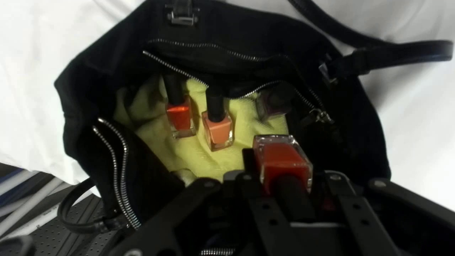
width across the peach-orange bottle seen at (217,121) (cm): 3
